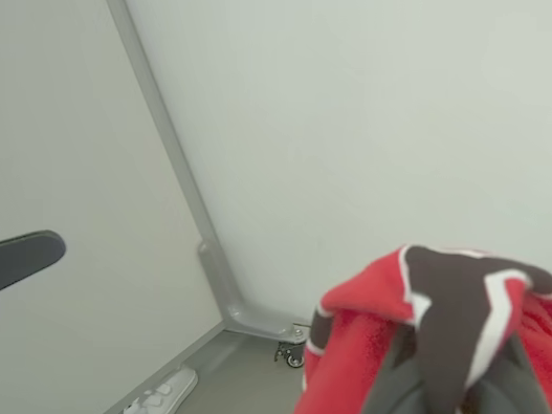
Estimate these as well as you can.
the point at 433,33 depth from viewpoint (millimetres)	654
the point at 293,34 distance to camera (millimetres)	792
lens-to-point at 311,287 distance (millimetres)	997
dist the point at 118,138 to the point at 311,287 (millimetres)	404
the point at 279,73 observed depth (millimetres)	837
